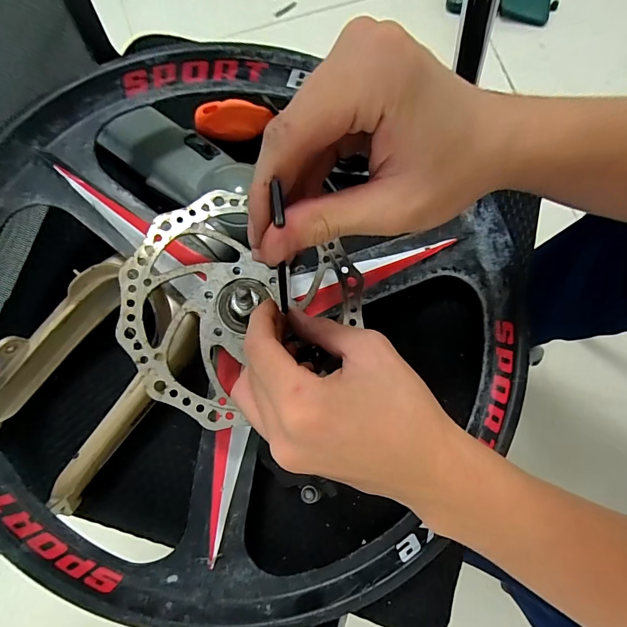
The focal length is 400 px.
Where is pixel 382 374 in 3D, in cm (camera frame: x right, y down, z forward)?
(3.5, 3.2, 19.4)

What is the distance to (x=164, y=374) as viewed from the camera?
0.244m

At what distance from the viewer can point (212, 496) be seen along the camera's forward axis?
0.839 feet

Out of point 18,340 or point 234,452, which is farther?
point 18,340

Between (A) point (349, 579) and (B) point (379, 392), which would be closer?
(B) point (379, 392)

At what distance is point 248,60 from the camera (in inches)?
13.14

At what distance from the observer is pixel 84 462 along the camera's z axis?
0.279 m

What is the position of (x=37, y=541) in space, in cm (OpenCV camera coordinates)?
(-17.3, 14.6, 23.9)

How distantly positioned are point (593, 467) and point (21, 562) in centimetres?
90.1

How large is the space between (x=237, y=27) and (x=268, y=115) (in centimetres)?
93.5

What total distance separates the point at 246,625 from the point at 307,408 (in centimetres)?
17.6

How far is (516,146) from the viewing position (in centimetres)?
18.4

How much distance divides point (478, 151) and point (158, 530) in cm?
33.2

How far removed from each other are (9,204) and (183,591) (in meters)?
0.289

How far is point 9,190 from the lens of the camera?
0.296m

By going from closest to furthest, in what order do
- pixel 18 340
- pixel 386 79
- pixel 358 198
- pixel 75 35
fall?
pixel 386 79
pixel 358 198
pixel 18 340
pixel 75 35

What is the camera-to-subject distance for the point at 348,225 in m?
0.177

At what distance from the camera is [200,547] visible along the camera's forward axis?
24.8 cm

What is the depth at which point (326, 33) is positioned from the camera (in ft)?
3.555

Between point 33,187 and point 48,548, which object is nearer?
point 48,548

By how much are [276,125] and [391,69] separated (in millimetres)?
44

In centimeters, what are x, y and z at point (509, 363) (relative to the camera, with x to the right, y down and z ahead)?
(14.9, 4.0, 29.3)

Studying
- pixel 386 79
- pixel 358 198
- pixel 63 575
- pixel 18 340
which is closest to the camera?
pixel 386 79
